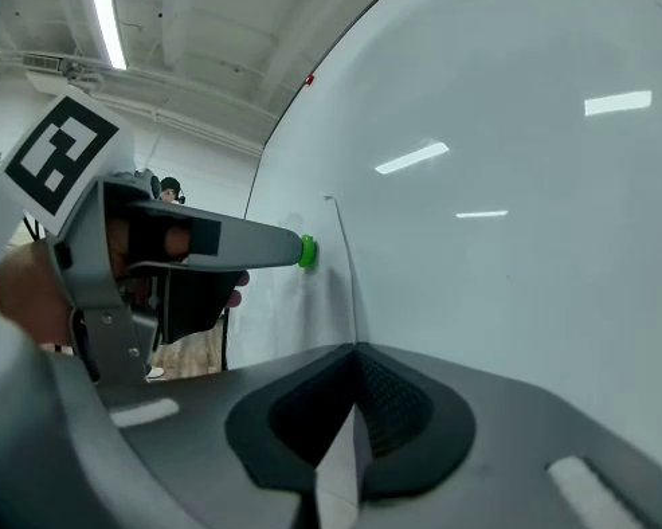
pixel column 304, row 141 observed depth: 11 inches.
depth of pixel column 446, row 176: 3 inches.
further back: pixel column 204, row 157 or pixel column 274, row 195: Pixel column 204, row 157.
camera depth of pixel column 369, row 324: 4 inches.
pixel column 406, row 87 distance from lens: 4 inches.
